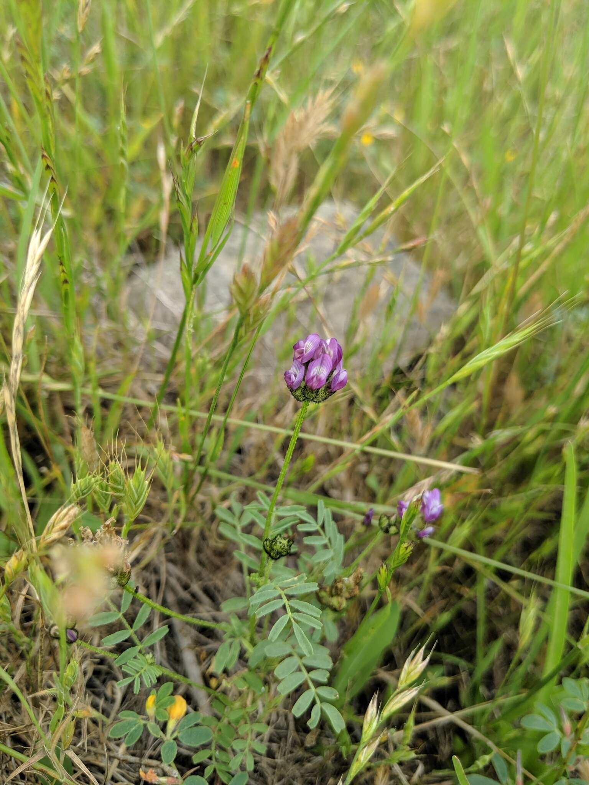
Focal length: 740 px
Tell me how wide the purple flower cluster at <316, 369> is. Give it in metres. Leave out the unit.
0.017

Along the viewing direction, how far away is the slender stem at <282, 477>? Give it in metres. Leave out the unit.
0.196

The green flower bud at <136, 493> is bigger or the gray rock is bigger?
gray rock

